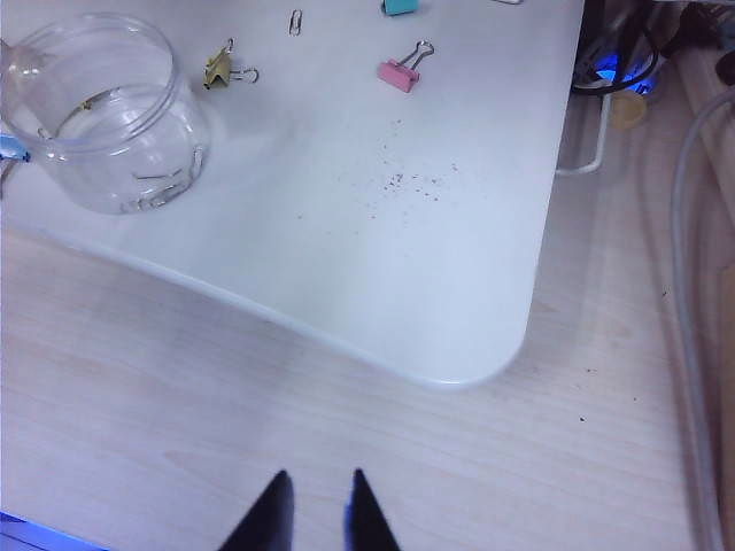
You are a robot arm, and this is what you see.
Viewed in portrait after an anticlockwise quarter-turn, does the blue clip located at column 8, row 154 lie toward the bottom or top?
Bottom
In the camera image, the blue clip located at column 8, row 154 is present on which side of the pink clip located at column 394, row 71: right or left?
Left
